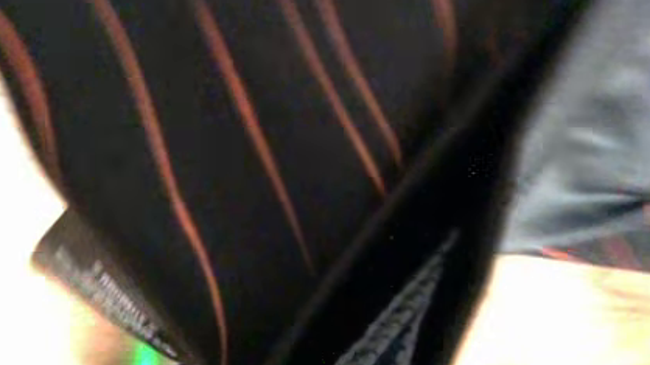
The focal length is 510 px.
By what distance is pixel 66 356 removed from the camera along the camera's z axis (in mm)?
258

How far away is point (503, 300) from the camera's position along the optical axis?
29.5cm

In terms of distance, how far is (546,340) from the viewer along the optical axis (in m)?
0.349

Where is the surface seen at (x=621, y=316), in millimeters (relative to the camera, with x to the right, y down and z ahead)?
(191, 86, 340)

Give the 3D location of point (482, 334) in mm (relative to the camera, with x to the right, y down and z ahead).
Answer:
(98, 95, 324)

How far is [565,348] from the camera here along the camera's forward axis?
14.42 inches

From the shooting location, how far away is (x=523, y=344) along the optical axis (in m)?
0.346

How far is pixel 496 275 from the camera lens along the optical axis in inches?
10.72

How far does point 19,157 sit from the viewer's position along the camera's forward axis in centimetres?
16.1

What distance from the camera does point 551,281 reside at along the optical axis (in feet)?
0.949

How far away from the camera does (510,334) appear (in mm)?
331
